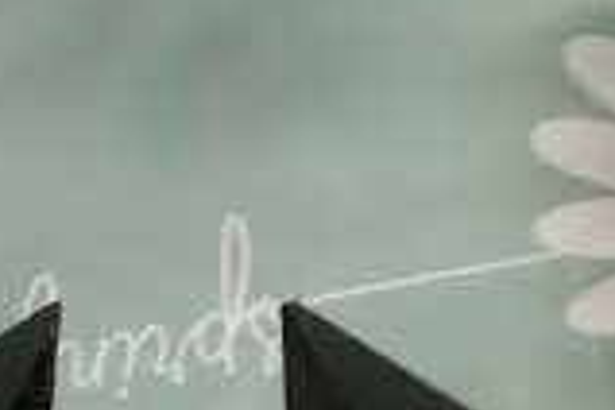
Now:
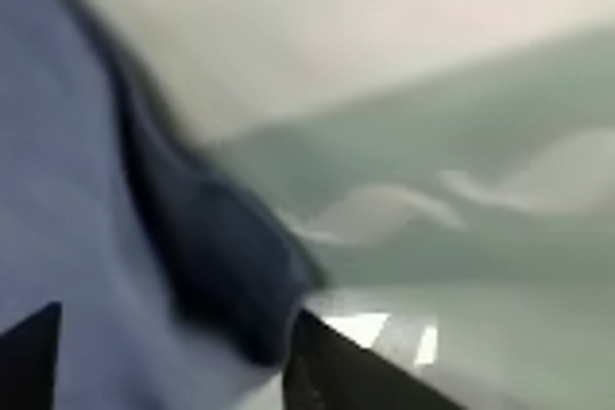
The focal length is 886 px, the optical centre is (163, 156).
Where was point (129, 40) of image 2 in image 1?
out of view
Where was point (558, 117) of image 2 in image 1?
out of view
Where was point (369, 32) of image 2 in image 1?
out of view
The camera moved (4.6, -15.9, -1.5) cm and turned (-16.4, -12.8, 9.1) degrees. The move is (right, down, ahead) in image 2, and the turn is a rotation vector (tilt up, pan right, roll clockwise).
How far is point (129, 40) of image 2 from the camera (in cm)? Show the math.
Match in image 1: out of view, so can't triangulate
Estimated depth: about 17.1 cm
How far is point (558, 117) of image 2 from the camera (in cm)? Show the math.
Match in image 1: out of view, so can't triangulate
Estimated depth: about 13.2 cm
